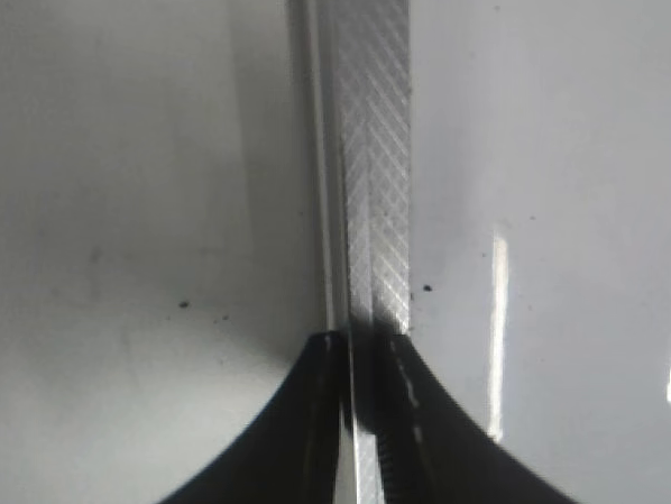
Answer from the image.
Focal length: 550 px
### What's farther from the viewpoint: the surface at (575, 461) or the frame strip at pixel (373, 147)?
The surface at (575, 461)

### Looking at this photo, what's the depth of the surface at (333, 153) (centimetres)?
Approximately 10.2 centimetres

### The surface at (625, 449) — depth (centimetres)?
Approximately 16.1 centimetres

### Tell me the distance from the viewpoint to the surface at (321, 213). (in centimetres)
Approximately 10.8 centimetres

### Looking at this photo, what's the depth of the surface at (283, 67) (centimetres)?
Approximately 9.6 centimetres

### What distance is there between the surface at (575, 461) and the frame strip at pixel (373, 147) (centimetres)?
Approximately 11.3 centimetres

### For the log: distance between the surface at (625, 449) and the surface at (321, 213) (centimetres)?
Approximately 11.9 centimetres

